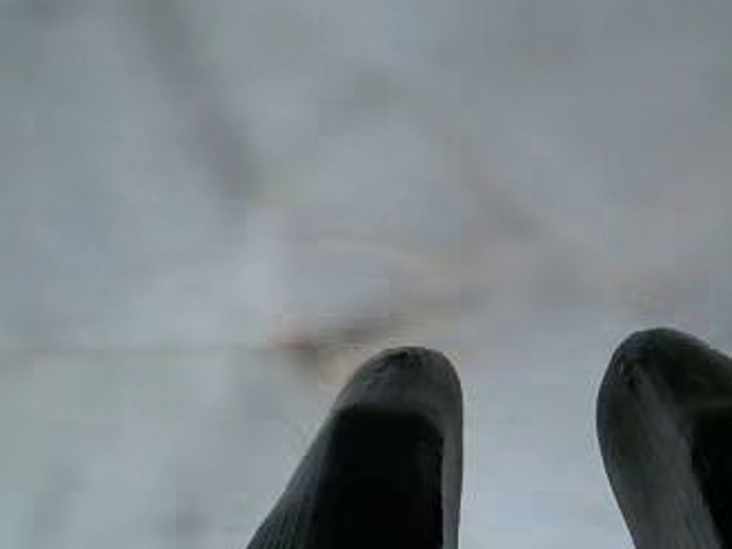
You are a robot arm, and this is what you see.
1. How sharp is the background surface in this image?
Very blurry and out of focus.
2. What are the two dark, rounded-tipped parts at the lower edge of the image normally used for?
They are gripper fingers, normally used for grasping and holding objects.
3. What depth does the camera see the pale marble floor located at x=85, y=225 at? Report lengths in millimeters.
Around 907 mm.
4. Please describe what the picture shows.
The picture shows two dark gripper fingers with rounded tips in front of a blurred, pale grey surface with faint darker streaks.
